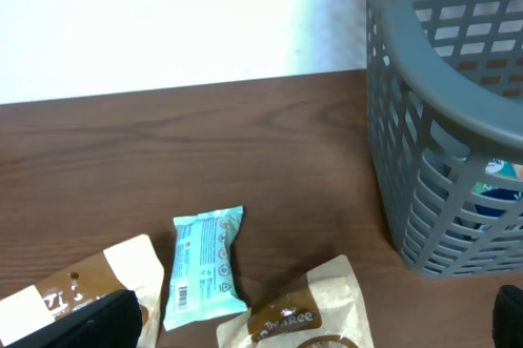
Operator: The teal packet: which way does the brown snack pouch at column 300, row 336 have to move to get there, right or left?
Options: right | left
Robot: left
Operator: down or up in the image to bring the gripper closer to the brown snack pouch?
Options: down | up
Robot: down
Operator: Would moving the gripper ahead by 0.091 meters carry its fingertips past the brown snack pouch?
Options: Yes | No
Robot: No
